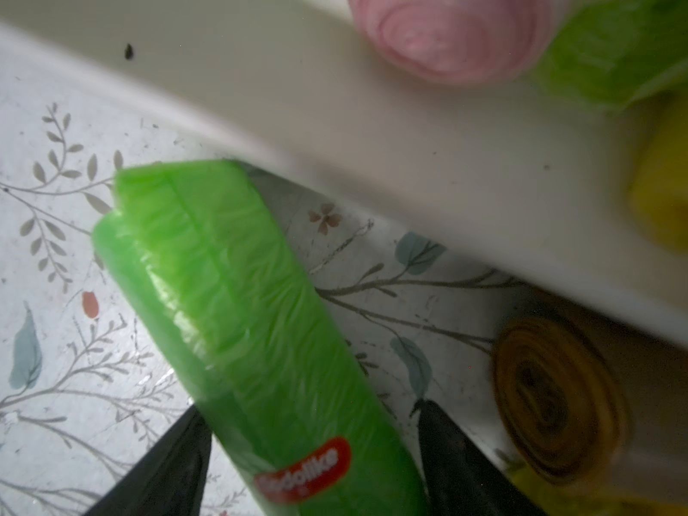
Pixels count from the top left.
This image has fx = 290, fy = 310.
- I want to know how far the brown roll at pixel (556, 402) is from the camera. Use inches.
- 3.5 inches.
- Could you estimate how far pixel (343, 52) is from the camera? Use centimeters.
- 9.6 centimeters.
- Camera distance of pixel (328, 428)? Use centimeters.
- 7.2 centimeters.
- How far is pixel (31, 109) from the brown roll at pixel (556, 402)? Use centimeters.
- 19.1 centimeters.
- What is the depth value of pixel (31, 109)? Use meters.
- 0.091 meters.
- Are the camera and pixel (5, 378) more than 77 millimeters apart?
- Yep.
